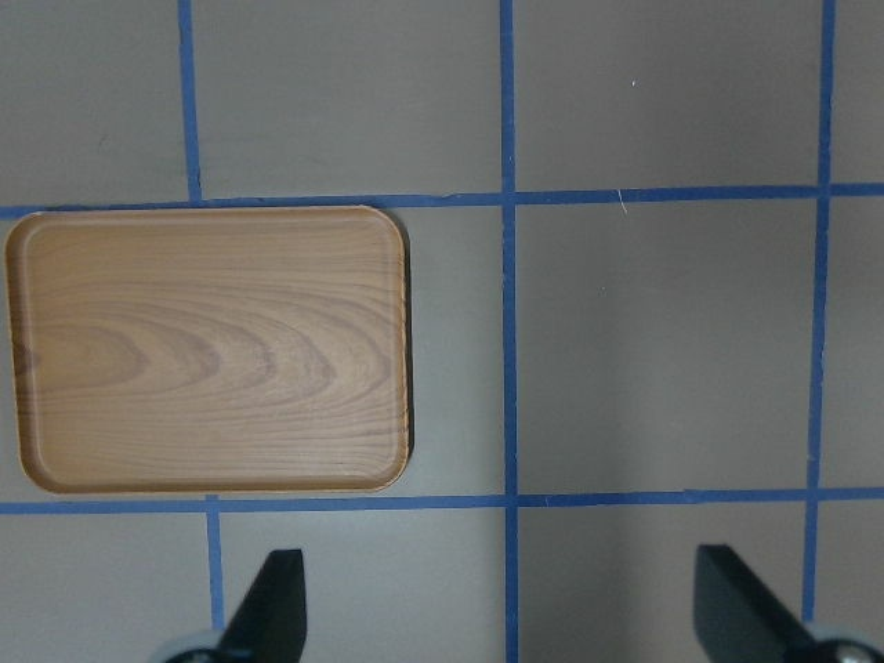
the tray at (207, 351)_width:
312mm
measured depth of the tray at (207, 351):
508mm
